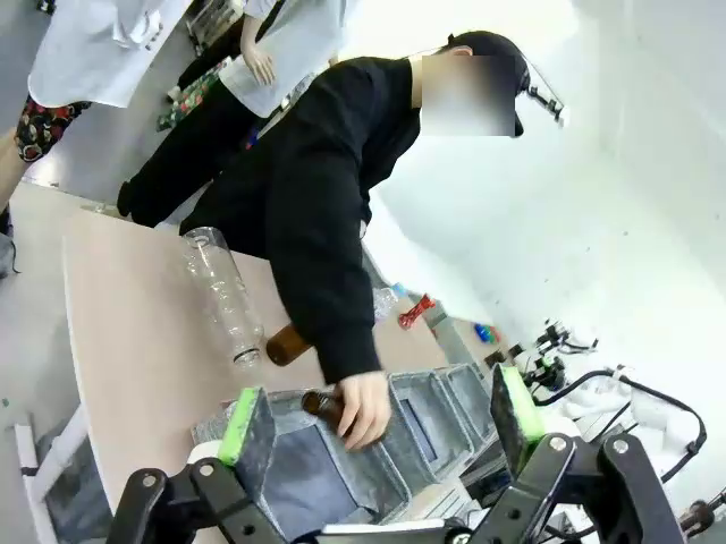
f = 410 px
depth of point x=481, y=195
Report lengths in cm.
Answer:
327.8cm
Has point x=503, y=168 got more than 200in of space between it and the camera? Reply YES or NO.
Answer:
NO
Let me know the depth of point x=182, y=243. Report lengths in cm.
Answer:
65.5cm
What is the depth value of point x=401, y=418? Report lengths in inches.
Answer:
26.4in
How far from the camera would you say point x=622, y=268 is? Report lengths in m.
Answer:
3.193m
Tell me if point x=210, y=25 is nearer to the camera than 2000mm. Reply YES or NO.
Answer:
NO
